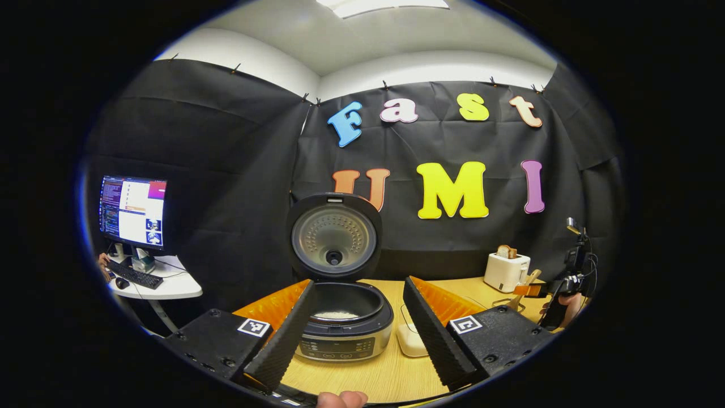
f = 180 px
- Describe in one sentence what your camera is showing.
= Between two orange-and-black gripper jaws, a rice cooker with its lid open stands on a wooden table, with a toaster to the right, a computer monitor on a white desk to the left, and colourful letters on a black curtain behind.
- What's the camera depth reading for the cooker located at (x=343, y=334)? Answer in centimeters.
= 20.3
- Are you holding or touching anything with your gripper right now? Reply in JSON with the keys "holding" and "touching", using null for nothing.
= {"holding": null, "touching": null}
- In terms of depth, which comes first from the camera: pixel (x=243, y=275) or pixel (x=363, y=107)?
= pixel (x=243, y=275)
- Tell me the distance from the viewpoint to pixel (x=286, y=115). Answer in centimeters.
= 104.6
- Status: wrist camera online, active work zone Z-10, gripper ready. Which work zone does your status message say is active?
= Zone Z-10
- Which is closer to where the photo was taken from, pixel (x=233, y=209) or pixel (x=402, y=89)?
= pixel (x=233, y=209)
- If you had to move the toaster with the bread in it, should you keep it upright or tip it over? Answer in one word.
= Upright
